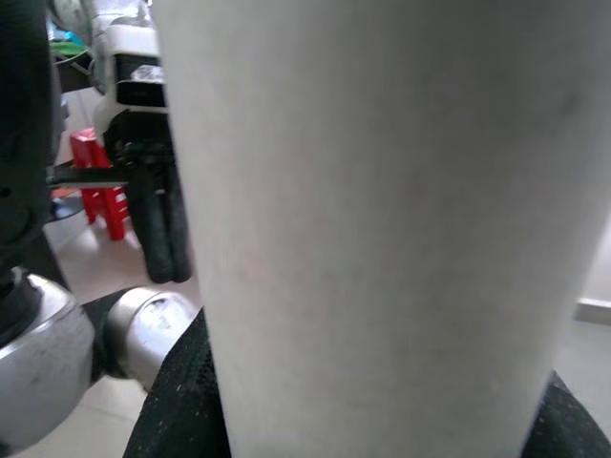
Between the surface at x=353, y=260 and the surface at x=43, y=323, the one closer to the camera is the surface at x=353, y=260.
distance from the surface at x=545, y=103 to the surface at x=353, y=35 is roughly 2.2 centimeters
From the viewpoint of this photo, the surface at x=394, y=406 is 5.8 centimeters away.
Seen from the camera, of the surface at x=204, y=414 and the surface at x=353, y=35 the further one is the surface at x=204, y=414.
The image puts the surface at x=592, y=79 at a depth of 4.2 centimeters.
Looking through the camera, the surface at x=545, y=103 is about 4.2 centimeters away.
